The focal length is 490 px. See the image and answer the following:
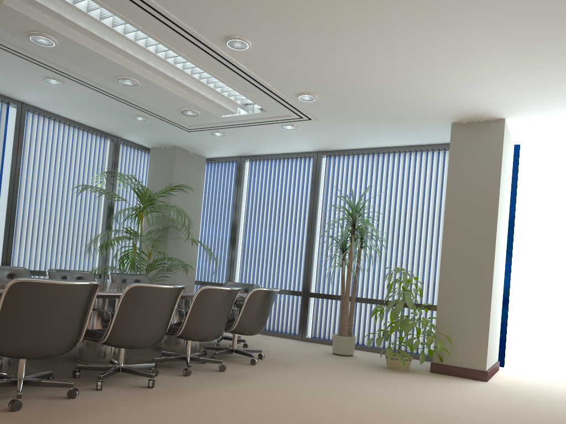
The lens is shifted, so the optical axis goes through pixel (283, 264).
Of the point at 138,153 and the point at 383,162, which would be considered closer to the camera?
the point at 383,162

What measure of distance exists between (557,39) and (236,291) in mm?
3459

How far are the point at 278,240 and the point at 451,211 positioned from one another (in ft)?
10.4

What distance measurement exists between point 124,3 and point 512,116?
4254 millimetres

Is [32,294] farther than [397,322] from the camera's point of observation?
No

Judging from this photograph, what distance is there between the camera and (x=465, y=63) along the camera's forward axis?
437 cm

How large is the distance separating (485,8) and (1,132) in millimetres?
5981

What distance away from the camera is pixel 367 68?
183 inches

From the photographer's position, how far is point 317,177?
778cm

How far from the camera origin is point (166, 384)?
4141 mm

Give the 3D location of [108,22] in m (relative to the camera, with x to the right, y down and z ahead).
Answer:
(-1.52, -2.10, 4.24)

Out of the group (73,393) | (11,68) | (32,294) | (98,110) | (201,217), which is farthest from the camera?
(201,217)

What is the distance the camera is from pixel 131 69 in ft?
15.4

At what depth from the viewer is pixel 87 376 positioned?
13.8ft

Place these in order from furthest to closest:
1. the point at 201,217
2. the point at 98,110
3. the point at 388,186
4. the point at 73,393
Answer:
the point at 201,217 → the point at 388,186 → the point at 98,110 → the point at 73,393

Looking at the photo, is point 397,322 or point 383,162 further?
point 383,162

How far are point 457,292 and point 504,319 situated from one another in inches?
1068

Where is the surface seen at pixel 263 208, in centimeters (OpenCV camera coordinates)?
(-33, -96, 845)

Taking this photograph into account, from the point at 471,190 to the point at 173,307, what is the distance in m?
3.77

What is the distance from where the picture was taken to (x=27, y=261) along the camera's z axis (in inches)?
272

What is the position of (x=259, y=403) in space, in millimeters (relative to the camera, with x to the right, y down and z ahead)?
(-183, 1088, 3798)

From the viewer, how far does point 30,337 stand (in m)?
3.15

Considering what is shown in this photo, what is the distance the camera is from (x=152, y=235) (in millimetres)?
8365
